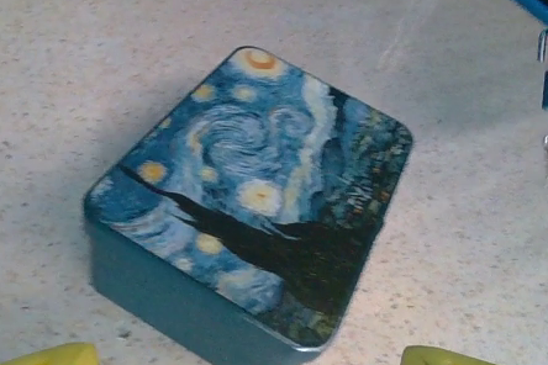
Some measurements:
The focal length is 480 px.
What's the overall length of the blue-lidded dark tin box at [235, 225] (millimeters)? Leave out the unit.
180

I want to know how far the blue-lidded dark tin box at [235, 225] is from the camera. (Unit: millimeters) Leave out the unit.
228

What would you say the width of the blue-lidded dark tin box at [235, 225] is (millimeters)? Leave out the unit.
127

